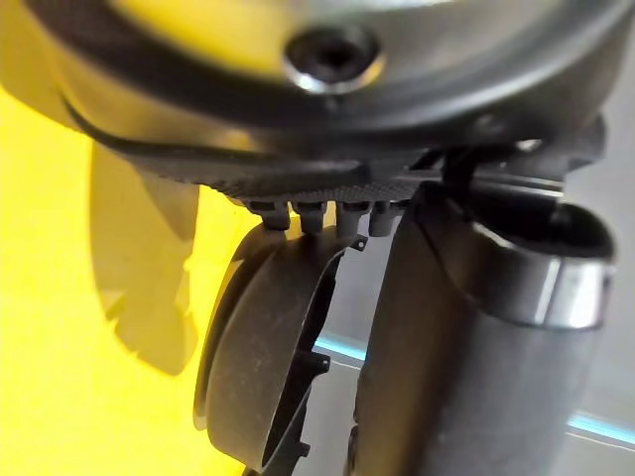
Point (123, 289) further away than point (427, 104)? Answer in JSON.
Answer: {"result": true}
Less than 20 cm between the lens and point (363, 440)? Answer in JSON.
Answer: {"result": true}
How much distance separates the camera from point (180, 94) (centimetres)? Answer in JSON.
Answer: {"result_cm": 4.5}
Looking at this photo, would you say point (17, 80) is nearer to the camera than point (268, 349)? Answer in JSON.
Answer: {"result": true}
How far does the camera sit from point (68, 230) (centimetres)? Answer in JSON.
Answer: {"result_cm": 7.4}
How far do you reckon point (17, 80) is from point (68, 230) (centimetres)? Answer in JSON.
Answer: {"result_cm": 3.4}
